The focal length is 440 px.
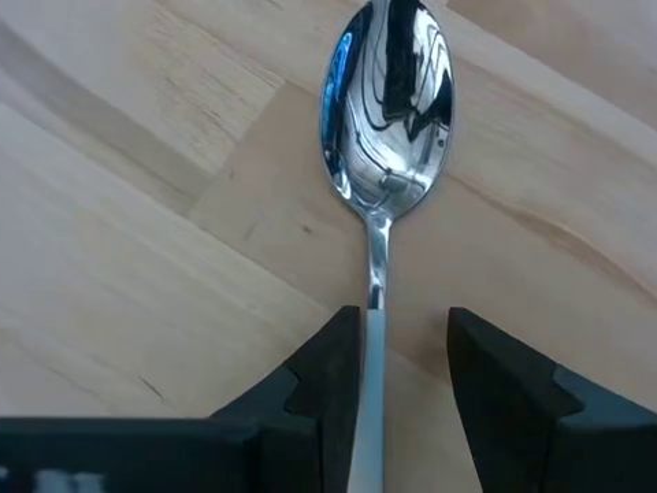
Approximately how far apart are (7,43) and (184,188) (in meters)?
0.057

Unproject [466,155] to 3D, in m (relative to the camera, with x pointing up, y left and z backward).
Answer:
(0.025, -0.038, -0.119)

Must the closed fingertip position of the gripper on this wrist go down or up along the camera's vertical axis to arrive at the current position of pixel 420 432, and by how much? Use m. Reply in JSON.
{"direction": "down", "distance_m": 0.026}

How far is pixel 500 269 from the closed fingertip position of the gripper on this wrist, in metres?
0.033

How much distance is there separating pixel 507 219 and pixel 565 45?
5.7cm

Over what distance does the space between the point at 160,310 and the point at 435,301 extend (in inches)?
2.67

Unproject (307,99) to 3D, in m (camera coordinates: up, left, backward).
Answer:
(0.039, 0.005, -0.119)

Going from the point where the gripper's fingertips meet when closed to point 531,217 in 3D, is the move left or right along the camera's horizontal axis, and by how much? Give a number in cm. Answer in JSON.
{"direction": "right", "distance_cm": 3.9}

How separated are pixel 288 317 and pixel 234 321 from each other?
1.3 centimetres

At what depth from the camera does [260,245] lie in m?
0.112

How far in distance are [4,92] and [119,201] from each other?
3.9 cm

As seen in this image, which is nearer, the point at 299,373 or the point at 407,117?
the point at 299,373

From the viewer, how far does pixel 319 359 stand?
2.96 inches

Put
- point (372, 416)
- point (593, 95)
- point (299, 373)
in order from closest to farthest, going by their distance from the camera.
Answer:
point (299, 373), point (372, 416), point (593, 95)

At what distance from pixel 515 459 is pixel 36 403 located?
0.338 ft

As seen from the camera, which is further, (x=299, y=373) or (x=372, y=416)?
(x=372, y=416)

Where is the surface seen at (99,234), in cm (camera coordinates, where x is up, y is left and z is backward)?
(0.3, 5.5, -11.0)

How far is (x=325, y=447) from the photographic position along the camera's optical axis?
0.071 meters

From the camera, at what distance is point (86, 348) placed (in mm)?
107

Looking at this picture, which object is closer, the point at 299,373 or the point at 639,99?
the point at 299,373

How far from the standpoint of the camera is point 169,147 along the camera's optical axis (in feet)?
0.375

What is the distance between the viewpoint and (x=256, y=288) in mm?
111

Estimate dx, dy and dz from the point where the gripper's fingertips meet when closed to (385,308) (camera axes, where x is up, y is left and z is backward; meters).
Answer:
(0.005, 0.003, -0.001)

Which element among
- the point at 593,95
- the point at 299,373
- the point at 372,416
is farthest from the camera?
the point at 593,95

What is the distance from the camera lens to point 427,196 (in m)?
0.117

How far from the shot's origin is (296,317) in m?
0.111

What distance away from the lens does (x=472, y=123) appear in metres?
0.121
